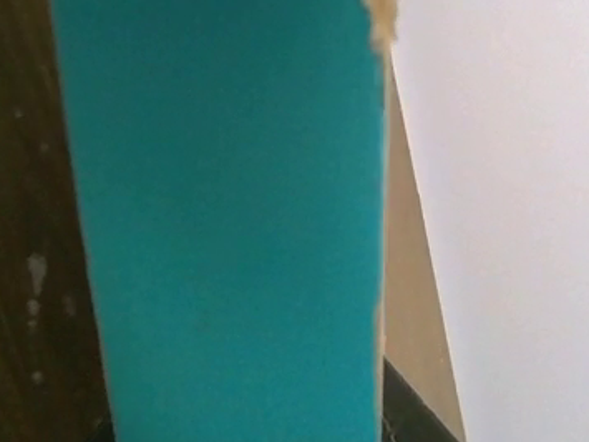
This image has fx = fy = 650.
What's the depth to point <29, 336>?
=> 21.5 centimetres
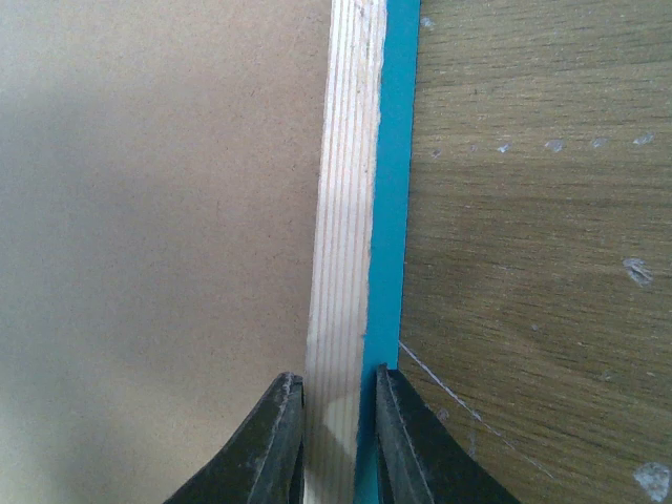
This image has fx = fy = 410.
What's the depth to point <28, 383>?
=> 18.2 centimetres
